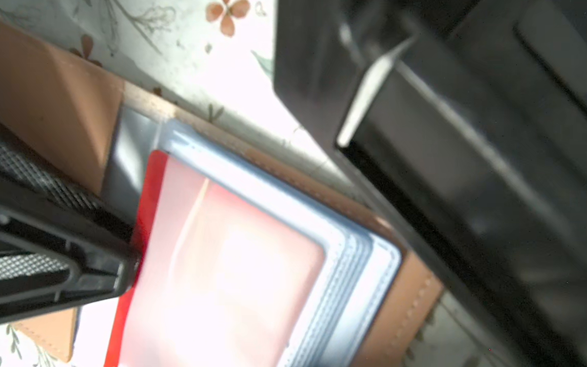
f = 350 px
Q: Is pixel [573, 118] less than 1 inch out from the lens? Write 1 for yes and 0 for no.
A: 0
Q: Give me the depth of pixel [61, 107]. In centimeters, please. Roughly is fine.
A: 12 centimeters
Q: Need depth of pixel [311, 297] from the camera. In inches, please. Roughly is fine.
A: 3 inches
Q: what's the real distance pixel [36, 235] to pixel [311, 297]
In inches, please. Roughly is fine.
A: 3 inches
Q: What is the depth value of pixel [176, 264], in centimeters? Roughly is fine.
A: 10 centimeters
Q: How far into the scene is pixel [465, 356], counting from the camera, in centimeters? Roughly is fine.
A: 8 centimeters
